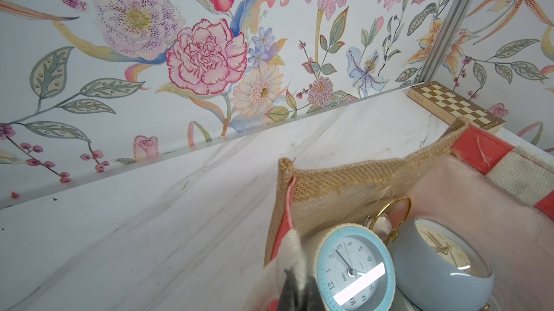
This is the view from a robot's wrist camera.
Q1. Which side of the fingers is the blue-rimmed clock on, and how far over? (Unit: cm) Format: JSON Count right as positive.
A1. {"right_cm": 4.6}

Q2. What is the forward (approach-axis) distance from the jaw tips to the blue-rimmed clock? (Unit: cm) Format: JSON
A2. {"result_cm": 7.0}

